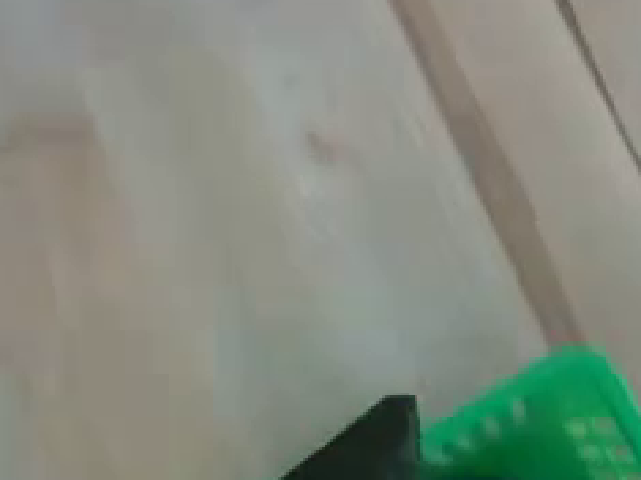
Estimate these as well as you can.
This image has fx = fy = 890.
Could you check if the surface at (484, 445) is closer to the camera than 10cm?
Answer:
No.
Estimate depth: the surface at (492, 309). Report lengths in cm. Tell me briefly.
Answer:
It's roughly 23.8cm from the lens.
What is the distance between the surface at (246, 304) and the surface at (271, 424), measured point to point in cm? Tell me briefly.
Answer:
About 3.3cm.
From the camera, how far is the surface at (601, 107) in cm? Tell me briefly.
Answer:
About 24.2cm from the camera.
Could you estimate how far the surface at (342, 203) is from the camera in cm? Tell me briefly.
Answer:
Close to 24.9cm.
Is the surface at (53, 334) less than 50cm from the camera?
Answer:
Yes.
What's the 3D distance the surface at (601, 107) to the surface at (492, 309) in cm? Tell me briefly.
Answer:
It's about 6.5cm.
